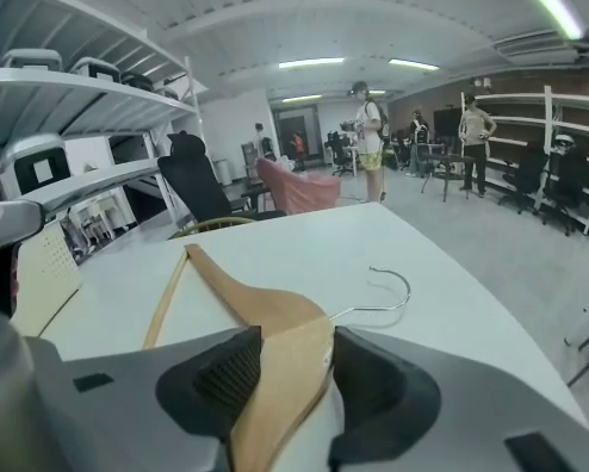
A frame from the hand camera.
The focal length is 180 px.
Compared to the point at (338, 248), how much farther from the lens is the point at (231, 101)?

It's 369 centimeters farther away.

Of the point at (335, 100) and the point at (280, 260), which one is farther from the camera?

Farther: the point at (335, 100)

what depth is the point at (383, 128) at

Somewhere near 177 centimeters.

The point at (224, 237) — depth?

29 centimeters.

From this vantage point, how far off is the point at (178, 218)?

Its depth is about 110 centimeters.

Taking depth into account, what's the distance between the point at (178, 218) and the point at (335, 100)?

519 centimeters

